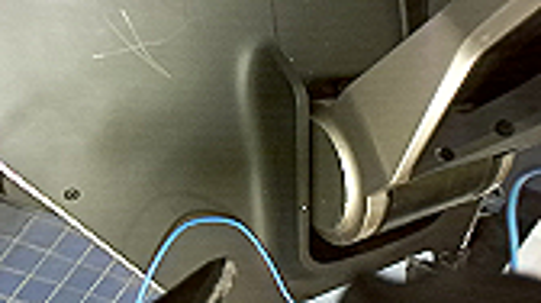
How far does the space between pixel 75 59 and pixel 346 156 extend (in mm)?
203

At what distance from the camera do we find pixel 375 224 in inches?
8.54

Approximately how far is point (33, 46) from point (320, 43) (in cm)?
24.8

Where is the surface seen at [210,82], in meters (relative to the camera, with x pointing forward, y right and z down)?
(0.238, -0.046, -0.064)

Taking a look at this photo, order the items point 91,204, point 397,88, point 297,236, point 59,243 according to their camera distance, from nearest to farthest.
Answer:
point 397,88 < point 91,204 < point 297,236 < point 59,243

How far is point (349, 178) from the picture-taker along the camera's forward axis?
0.208 metres

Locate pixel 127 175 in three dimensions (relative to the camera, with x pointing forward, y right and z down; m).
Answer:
(0.227, -0.110, 0.013)

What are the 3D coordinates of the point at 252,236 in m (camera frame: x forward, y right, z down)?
(0.272, -0.013, 0.073)

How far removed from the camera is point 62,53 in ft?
0.646

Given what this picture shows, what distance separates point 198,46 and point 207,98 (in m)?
0.041

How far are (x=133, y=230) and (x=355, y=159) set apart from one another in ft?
0.605

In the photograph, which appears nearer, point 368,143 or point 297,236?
point 368,143

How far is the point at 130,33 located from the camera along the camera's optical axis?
0.693 ft

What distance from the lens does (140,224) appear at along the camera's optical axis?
236 millimetres

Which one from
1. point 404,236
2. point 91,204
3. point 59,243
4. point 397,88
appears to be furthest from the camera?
point 59,243

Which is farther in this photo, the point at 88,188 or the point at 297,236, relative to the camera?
the point at 297,236

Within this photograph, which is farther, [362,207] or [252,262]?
[252,262]

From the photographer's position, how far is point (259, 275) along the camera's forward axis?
0.953ft

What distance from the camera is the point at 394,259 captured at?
0.366 m

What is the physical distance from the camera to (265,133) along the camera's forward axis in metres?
0.250

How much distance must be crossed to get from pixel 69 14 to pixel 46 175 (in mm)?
113

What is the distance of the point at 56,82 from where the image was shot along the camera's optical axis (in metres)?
0.198

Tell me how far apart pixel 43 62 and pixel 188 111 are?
0.100 meters
